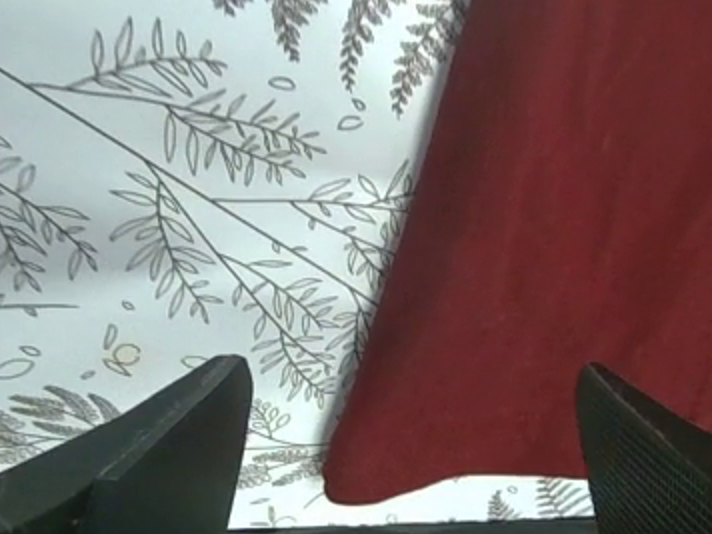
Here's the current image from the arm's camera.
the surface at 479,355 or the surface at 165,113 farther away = the surface at 479,355
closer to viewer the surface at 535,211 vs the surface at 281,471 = the surface at 535,211
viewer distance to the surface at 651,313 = 8.7in
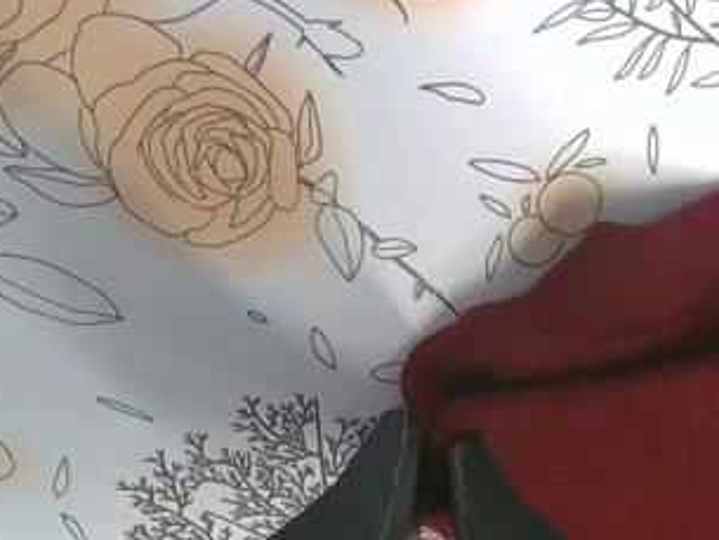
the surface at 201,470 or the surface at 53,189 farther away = the surface at 201,470
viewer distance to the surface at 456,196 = 5.2in
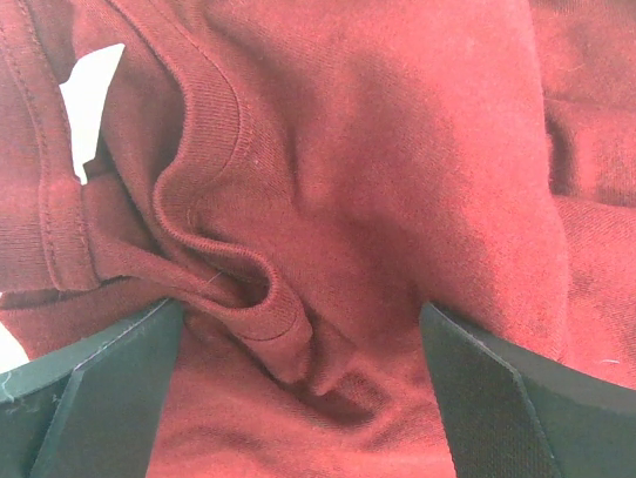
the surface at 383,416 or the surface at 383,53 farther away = the surface at 383,416
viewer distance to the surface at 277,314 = 4.9in
